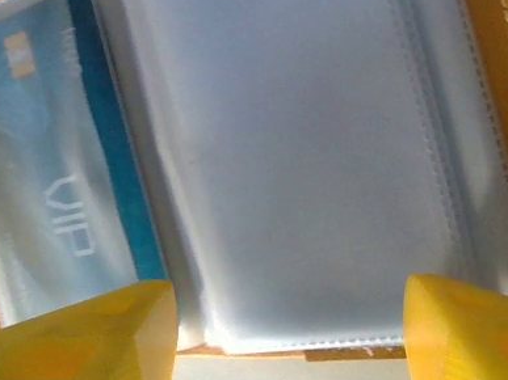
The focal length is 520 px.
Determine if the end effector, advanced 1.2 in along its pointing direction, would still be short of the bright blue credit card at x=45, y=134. yes
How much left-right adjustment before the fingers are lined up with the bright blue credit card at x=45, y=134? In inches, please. left 2.4
